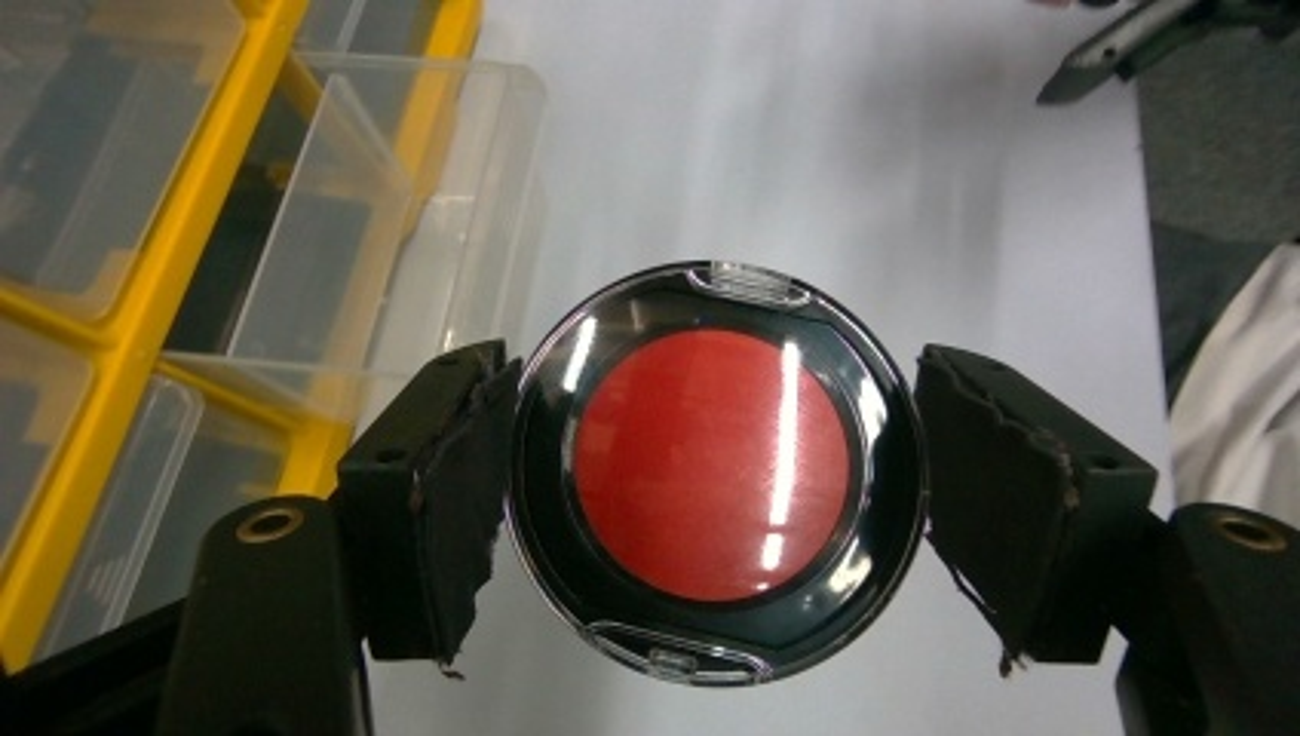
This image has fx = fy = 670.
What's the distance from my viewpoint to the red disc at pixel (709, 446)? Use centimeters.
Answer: 8.9 centimeters
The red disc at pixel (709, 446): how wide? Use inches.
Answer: 1.4 inches
